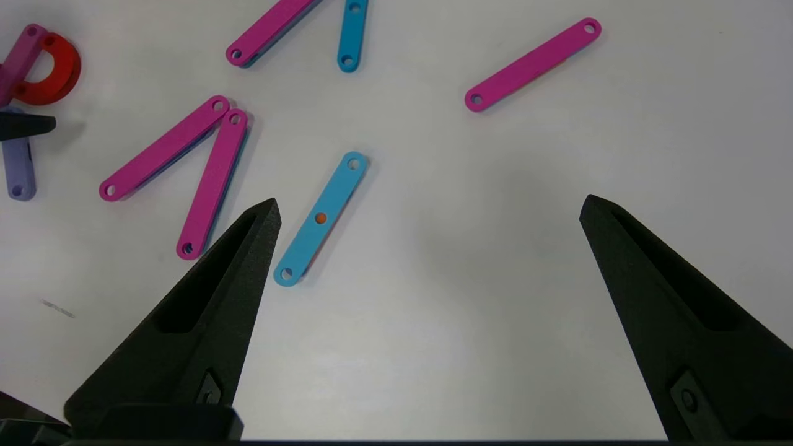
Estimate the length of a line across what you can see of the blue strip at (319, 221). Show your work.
Actual size ~ 11.9 cm
Opposite edges: (281, 285), (361, 154)
Size in the image = sqrt((361 - 281)**2 + (285 - 154)**2) = 153 px
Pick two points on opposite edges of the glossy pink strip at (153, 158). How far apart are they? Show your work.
Actual size ~ 13.1 cm
Opposite edges: (103, 198), (228, 101)
Size in the image = sqrt((228 - 103)**2 + (198 - 101)**2) = 158 px
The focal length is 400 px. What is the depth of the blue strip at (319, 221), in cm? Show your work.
Depth = focal length * actual size / size in the image = 400 * 11.9 / 153 = 31.1 cm
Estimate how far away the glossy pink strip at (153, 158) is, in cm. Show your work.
Depth = focal length * actual size / size in the image = 400 * 13.1 / 158 = 33.2 cm
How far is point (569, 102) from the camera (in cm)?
33.2
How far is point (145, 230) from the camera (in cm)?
33.4
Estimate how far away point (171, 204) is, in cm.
33.7
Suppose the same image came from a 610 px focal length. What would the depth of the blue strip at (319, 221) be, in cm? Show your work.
Depth = focal length * actual size / size in the image = 610 * 11.9 / 153 = 47.4 cm
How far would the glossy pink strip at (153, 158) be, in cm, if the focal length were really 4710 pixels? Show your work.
Depth = focal length * actual size / size in the image = 4710 * 13.1 / 158 = 390.5 cm
